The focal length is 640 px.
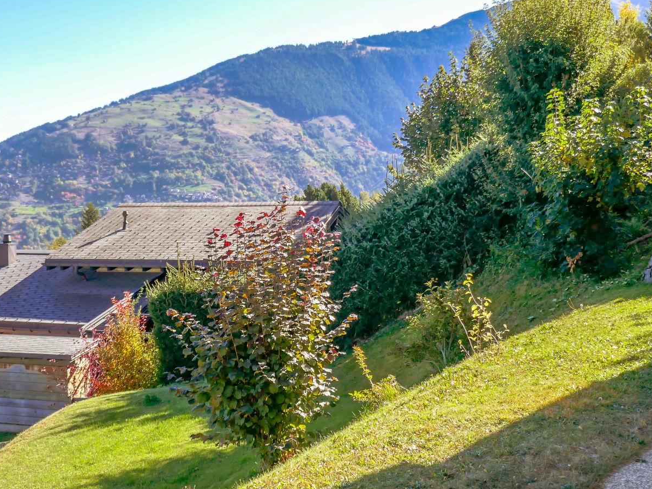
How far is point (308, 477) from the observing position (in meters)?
5.38

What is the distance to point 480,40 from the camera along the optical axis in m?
17.1

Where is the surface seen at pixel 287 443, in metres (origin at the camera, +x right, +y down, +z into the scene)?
(-0.44, 2.23, 7.06)

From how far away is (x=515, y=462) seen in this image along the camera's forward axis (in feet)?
15.1

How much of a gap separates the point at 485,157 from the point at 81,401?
35.5 ft

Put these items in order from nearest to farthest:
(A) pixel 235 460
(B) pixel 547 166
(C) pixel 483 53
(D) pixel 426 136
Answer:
(A) pixel 235 460
(B) pixel 547 166
(C) pixel 483 53
(D) pixel 426 136

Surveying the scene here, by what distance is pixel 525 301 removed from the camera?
10.9m

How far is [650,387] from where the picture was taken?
5710 mm

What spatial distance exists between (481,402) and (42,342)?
1487 cm

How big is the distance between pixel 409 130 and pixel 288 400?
2383 centimetres

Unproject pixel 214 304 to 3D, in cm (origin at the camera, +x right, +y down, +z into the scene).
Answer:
(-125, 67, 704)

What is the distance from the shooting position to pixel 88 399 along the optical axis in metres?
14.3

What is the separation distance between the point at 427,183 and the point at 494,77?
287 centimetres

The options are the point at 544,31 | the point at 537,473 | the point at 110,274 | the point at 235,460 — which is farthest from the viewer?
the point at 110,274

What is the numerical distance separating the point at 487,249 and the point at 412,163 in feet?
24.5

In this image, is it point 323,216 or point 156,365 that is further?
point 323,216

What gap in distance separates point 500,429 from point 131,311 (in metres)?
12.6

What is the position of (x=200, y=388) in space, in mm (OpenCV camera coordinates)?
(-1364, 1561, 6826)

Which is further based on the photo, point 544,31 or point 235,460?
point 544,31

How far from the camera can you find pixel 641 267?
10547mm

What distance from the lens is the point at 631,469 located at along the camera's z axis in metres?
4.38

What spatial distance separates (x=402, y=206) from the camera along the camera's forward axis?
1518 cm
